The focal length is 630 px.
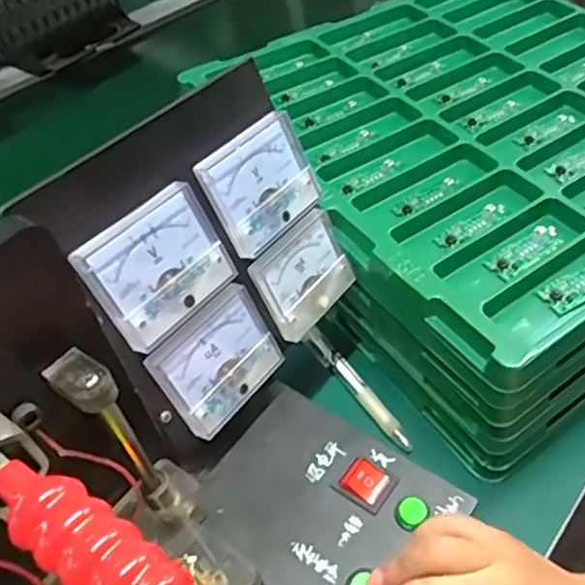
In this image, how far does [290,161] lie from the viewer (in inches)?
14.50

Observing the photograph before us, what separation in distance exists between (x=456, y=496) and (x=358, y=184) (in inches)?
9.00

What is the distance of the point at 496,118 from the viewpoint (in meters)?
0.489

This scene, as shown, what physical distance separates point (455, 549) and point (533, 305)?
0.151 metres

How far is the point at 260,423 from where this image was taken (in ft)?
1.256

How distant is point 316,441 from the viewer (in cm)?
36.6

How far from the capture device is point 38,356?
0.858 feet

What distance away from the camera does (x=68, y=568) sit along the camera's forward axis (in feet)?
0.541

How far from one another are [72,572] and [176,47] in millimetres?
1252

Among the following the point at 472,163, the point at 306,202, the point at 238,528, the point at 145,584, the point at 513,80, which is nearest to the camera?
the point at 145,584

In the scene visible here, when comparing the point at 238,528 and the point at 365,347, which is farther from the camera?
the point at 365,347

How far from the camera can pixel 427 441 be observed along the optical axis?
41.4cm

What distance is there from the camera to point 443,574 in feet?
0.896

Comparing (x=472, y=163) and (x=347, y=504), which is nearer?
(x=347, y=504)

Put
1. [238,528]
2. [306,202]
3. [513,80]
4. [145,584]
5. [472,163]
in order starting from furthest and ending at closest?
[513,80], [472,163], [306,202], [238,528], [145,584]

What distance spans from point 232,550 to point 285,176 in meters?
0.205

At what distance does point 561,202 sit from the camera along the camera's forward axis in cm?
40.0

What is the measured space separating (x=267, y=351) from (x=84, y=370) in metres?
0.128

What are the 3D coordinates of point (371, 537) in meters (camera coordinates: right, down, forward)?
(0.043, 0.129, 0.325)

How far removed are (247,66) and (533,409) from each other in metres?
0.253

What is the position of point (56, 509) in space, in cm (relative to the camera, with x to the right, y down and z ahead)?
(-5.9, 5.6, 17.2)

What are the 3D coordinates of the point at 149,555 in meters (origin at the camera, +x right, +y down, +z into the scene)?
(-0.035, 0.067, 0.165)

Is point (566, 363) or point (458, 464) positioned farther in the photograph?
point (458, 464)
